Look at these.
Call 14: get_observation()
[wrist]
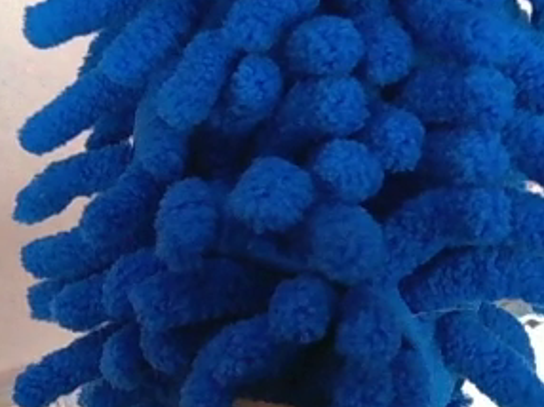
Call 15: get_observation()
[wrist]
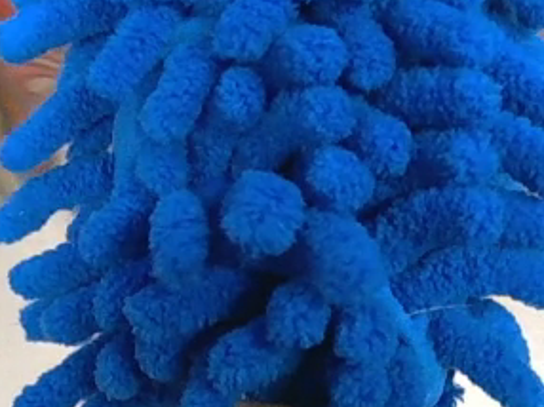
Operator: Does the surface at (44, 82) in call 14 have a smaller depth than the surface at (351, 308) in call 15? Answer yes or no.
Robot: No.
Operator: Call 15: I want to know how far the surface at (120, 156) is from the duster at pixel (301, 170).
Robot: 2.8 centimetres.
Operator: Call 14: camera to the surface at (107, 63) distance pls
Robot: 11.1 centimetres.
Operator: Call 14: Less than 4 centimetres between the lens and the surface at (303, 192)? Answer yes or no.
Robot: No.
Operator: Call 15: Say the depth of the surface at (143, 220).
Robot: 10.5 centimetres.
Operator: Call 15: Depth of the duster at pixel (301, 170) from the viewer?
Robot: 9.7 centimetres.
